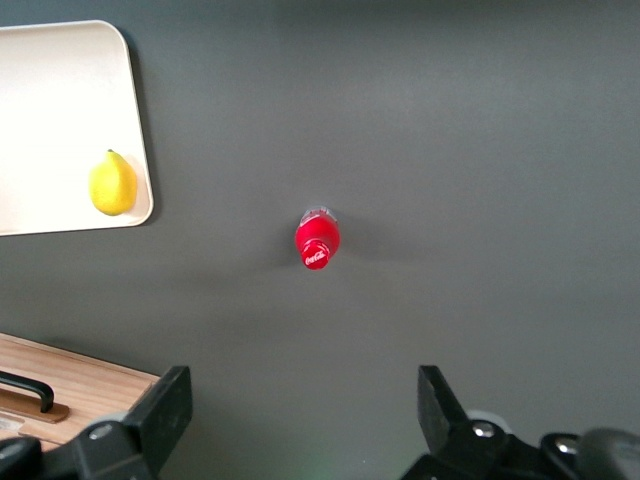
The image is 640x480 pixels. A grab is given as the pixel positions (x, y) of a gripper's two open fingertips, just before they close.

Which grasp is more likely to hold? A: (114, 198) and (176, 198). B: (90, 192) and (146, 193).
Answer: B

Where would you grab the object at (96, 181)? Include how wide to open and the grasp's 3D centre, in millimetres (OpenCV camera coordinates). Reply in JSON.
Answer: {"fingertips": [[86, 191], [149, 200]], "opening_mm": 87, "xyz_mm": [-282, -61, 524]}

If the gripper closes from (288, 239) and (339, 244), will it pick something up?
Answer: Yes

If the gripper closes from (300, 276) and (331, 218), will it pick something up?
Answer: Yes

